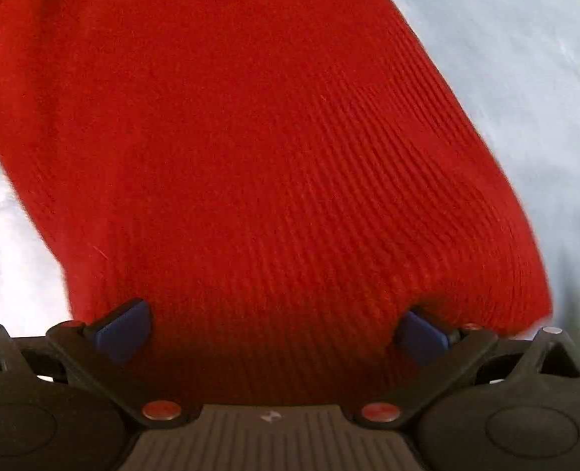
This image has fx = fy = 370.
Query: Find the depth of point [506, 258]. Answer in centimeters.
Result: approx. 13.6 centimeters
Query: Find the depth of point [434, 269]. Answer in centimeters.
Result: approx. 13.3 centimeters
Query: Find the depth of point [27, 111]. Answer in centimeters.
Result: approx. 18.2 centimeters
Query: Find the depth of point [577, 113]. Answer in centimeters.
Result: approx. 18.6 centimeters
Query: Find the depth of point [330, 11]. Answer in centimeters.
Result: approx. 19.6 centimeters
